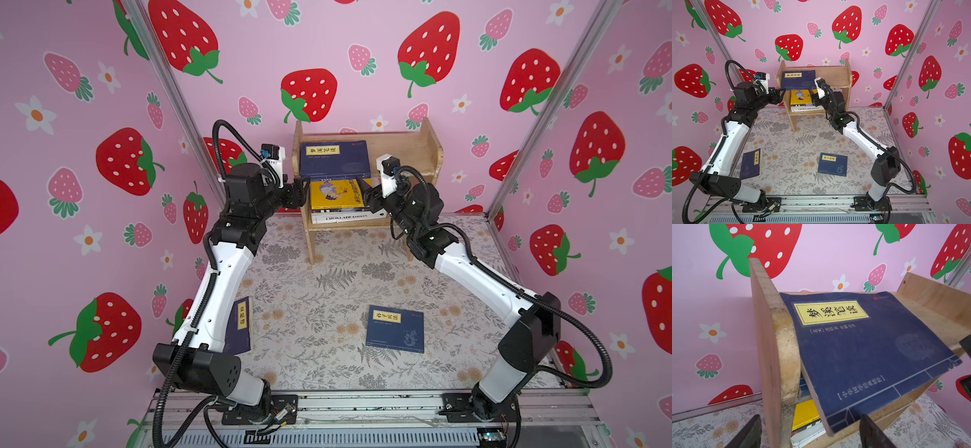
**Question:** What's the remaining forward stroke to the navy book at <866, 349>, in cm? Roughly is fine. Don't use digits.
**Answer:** six centimetres

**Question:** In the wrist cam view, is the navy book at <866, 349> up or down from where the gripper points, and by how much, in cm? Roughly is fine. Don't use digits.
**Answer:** two centimetres up

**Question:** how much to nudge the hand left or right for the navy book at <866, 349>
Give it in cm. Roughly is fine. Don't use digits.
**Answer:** six centimetres to the right

